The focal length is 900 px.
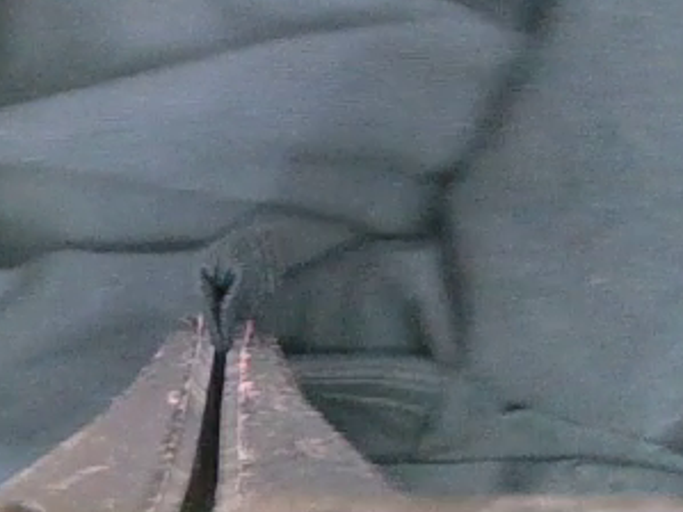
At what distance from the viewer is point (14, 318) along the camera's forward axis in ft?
0.584

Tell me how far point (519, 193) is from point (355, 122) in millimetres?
32

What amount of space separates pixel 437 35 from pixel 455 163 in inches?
0.91

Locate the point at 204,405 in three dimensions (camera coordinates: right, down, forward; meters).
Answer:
(-0.016, 0.017, 0.104)

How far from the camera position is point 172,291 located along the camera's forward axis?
17.3cm

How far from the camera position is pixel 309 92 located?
0.157m

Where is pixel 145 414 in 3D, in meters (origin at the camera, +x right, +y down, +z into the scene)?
(-0.022, 0.018, 0.099)

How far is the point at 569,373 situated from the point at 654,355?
0.58 inches

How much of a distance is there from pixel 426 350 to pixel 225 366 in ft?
0.203

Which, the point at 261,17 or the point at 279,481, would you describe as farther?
the point at 261,17

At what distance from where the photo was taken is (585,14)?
0.158 metres

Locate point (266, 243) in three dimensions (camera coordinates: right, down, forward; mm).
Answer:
(-14, -2, 167)

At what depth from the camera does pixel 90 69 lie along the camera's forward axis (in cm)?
17.3

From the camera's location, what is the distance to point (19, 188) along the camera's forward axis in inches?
6.79

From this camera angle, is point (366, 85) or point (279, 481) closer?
point (279, 481)

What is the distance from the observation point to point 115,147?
160 millimetres

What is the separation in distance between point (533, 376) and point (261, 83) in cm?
7.2

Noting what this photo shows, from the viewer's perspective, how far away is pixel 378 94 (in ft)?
0.520

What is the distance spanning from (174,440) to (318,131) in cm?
8.0

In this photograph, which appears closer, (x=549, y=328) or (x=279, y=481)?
(x=279, y=481)

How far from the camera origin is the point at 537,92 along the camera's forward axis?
0.160 m
